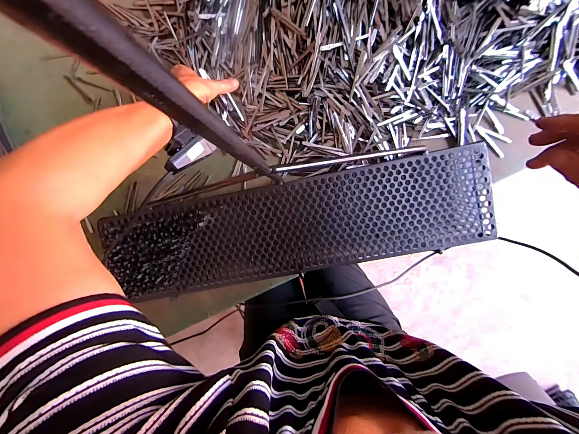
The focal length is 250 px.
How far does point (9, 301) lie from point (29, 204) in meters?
0.07

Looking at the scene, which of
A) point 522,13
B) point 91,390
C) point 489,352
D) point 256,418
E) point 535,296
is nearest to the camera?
point 91,390

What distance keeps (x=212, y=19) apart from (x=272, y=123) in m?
0.18

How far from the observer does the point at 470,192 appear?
373 millimetres

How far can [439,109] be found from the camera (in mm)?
406

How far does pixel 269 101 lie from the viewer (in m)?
0.43

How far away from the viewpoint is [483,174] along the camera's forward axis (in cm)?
36.8

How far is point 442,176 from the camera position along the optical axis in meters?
0.37

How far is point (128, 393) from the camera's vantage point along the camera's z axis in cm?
14.1

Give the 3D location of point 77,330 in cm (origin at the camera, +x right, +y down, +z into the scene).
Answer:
(-12.2, 6.6, 14.6)

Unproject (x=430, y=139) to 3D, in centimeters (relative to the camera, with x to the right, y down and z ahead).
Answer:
(24.1, -13.2, 43.2)

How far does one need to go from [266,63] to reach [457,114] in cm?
32.0

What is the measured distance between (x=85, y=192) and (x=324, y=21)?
358 mm

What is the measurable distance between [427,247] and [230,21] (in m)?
0.46

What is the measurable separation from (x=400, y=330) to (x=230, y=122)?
20.61 inches

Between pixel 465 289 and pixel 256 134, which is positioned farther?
pixel 465 289

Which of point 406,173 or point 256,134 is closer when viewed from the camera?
point 406,173

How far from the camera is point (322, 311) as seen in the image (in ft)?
1.60

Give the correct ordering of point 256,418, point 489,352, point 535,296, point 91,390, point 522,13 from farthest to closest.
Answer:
point 489,352, point 535,296, point 522,13, point 256,418, point 91,390

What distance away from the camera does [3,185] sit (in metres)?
0.17

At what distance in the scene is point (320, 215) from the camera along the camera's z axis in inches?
15.26

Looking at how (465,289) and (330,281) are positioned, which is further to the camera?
(465,289)

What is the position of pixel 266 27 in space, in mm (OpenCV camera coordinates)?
(-36, -292, 389)
